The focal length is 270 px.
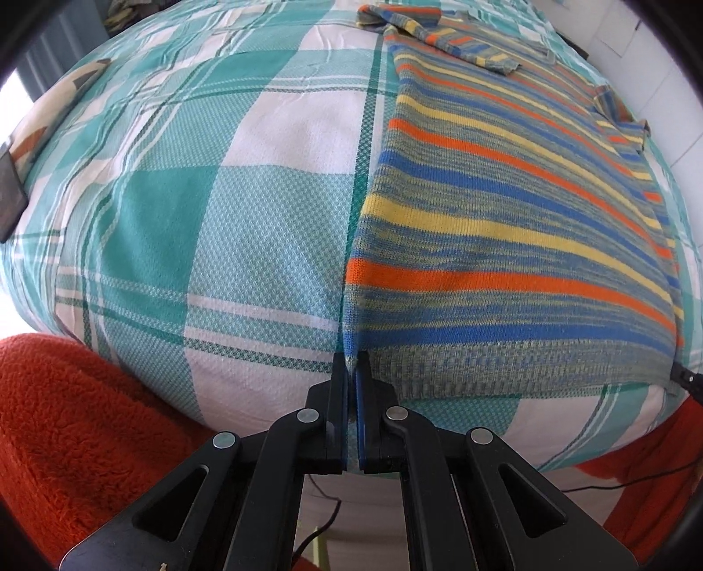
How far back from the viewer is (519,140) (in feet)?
0.452

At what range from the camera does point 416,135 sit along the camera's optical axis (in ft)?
0.427

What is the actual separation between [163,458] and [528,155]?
295 millimetres

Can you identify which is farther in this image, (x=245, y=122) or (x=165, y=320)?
(x=245, y=122)

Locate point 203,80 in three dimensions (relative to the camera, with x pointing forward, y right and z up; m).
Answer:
(0.160, -0.128, 0.187)

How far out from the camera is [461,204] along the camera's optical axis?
0.122 meters

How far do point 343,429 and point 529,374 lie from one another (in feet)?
0.321

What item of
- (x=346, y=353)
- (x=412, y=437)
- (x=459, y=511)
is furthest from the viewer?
(x=346, y=353)

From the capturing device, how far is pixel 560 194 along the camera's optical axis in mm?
126

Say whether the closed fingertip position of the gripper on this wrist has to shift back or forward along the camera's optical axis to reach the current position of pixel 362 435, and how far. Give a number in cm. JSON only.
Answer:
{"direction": "back", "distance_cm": 6.0}

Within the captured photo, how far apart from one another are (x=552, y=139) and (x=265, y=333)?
0.244 meters

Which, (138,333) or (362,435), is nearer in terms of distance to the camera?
(362,435)

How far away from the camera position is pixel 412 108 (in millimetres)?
136

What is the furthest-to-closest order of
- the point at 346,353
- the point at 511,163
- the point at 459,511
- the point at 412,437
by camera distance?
the point at 511,163, the point at 346,353, the point at 412,437, the point at 459,511

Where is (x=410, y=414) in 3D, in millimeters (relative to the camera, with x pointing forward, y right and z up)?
(74, 19, -37)

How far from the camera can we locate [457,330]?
0.111 metres

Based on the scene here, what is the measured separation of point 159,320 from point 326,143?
0.130 meters

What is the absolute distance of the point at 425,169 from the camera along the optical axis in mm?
125

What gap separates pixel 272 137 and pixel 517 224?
0.145 metres

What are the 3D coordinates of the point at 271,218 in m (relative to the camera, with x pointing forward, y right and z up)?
(0.121, -0.036, 0.034)

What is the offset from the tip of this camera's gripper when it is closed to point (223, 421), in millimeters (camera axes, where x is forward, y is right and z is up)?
(7, -74, -44)

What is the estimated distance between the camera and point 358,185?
12.5 cm

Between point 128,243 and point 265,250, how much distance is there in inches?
3.54

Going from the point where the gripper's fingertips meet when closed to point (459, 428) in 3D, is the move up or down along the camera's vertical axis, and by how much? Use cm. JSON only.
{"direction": "down", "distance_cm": 3.3}

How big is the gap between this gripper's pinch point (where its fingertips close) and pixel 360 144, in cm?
11.5

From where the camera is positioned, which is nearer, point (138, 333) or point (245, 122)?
point (138, 333)

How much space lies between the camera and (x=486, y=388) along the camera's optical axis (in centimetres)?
11.0
